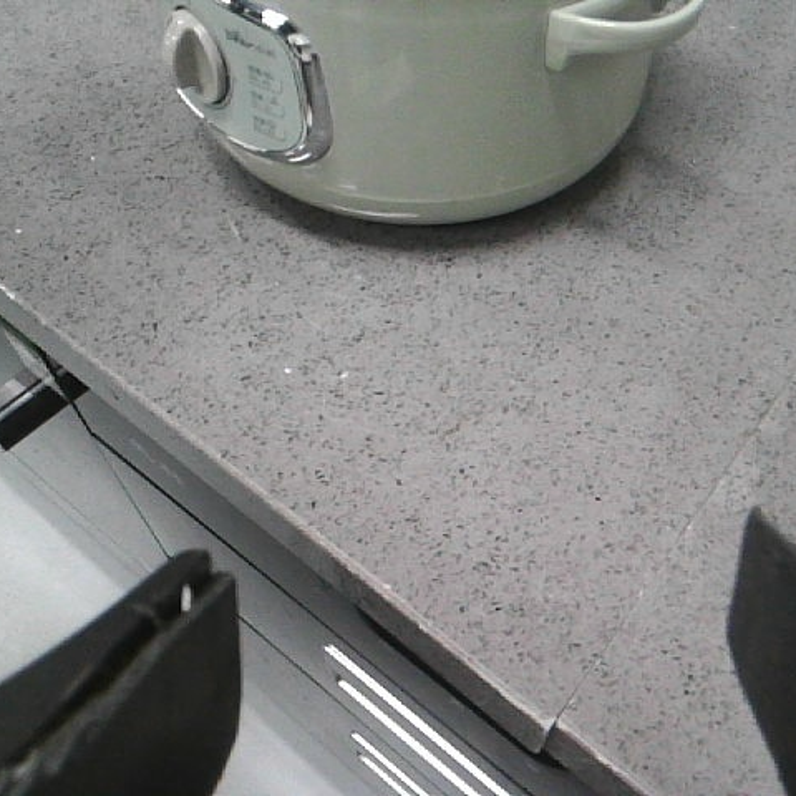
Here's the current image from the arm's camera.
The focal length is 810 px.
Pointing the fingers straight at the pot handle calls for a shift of 3.8 cm right and 8.6 cm up.
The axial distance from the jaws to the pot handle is 24.1 cm.
